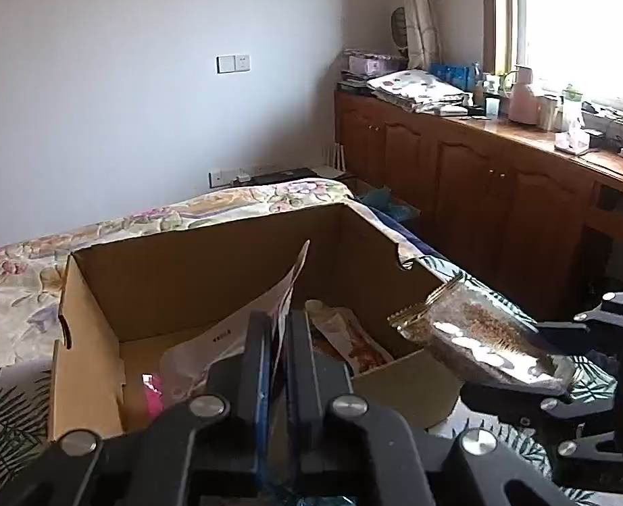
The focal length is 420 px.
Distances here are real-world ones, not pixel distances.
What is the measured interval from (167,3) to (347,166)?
132.3 centimetres

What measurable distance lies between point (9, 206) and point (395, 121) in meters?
1.935

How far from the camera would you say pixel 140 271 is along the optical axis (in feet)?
1.307

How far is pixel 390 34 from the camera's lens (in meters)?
2.223

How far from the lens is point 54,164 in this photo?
1.676 meters

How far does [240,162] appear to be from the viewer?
217.4 cm

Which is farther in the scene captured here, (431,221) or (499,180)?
(431,221)

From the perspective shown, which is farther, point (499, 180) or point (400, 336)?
point (499, 180)

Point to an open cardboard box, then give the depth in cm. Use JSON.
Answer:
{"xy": [216, 267], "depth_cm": 43.4}

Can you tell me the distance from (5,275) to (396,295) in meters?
1.070

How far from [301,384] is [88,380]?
266 mm

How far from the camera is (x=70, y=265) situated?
34.0 cm

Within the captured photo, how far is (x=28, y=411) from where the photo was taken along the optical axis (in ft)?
1.061

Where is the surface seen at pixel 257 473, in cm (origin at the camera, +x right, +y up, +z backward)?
(-0.9, -4.1, -7.0)

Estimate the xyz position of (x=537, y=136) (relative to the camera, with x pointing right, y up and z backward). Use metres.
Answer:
(0.863, 0.419, -1.359)

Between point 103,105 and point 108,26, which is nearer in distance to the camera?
point 108,26

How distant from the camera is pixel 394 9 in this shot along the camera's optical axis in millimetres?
2151

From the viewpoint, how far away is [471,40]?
1.730m
